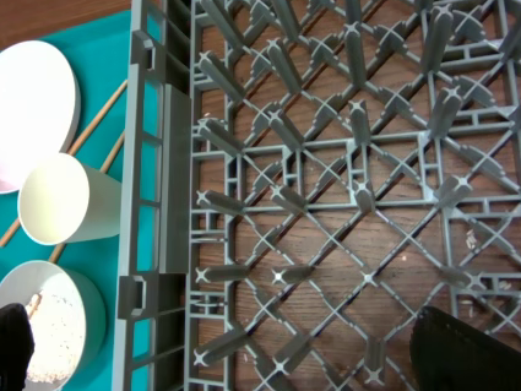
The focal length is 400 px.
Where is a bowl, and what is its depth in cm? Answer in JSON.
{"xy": [22, 103], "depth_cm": 48.6}
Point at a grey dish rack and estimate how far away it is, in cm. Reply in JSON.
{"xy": [178, 297], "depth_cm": 35.1}
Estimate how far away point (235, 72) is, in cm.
38.5
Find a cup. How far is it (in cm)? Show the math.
Location: (69, 194)
Opposite edges: (69, 156), (69, 242)
Span in pixels = 242 - 156 = 86 px
True span ≈ 7.1 cm
Depth = focal length · true span / span in pixels = 400 · 7.1 / 86 = 33.0 cm
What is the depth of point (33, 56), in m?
0.483
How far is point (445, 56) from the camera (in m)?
0.310
